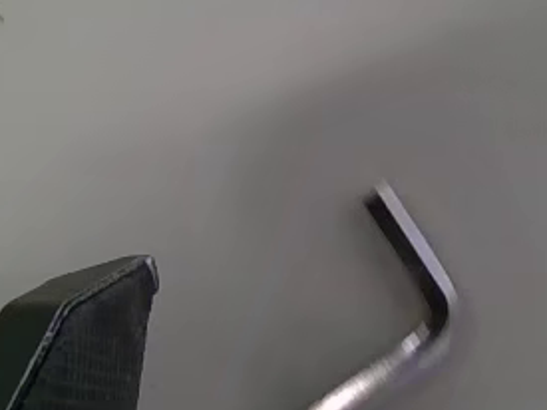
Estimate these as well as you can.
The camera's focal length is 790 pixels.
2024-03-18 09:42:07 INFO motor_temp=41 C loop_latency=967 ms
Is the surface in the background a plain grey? Yes, the background surface is plain grey.
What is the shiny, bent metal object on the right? A hex key.
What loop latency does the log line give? The loop latency is 967 ms.
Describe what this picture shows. A bent metal hex key lies on a plain grey surface, with a dark gripper finger at the lower left.
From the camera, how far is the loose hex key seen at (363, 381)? 0.126 m
